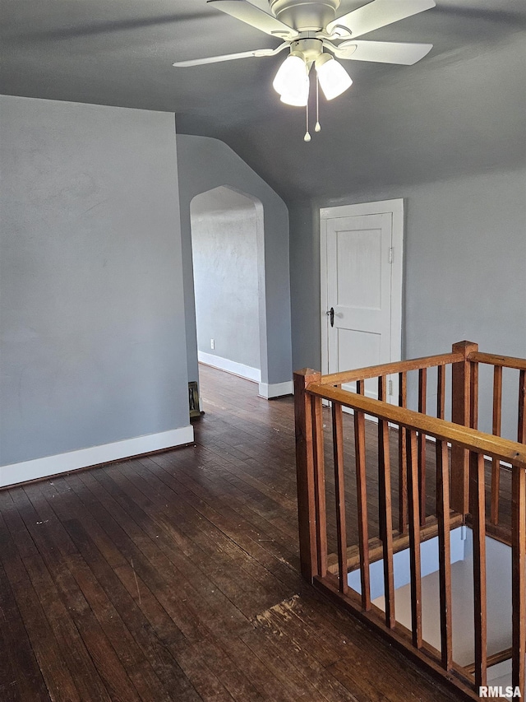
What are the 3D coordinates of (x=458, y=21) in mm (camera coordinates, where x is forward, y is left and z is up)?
(2367, -831, 1399)

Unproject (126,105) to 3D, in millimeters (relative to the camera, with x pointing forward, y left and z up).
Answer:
(3691, 903, 1625)

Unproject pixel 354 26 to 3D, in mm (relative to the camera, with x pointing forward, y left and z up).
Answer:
(1956, -322, 1139)

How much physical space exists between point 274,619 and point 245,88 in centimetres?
286

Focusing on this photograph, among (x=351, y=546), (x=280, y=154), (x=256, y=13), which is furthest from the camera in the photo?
(x=280, y=154)

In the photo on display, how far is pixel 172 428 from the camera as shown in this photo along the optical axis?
427 centimetres

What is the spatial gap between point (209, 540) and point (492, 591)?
1516 millimetres

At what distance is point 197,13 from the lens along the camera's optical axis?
89.4 inches

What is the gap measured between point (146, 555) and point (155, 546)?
0.09 m

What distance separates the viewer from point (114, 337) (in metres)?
3.92

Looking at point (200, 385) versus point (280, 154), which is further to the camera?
point (200, 385)

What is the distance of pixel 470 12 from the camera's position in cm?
228

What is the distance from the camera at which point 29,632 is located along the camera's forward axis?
222 centimetres

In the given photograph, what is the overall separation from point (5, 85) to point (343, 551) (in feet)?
10.1

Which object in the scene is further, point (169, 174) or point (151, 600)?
point (169, 174)

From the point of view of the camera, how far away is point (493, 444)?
162 centimetres

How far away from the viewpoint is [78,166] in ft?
11.9

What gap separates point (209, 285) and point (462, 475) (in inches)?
195

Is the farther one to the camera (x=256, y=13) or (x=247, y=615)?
(x=247, y=615)

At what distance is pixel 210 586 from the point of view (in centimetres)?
249

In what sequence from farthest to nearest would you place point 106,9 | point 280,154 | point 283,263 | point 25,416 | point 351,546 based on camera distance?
point 283,263 → point 280,154 → point 25,416 → point 351,546 → point 106,9

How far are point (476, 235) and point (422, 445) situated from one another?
1.69m

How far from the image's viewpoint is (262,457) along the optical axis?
4047mm
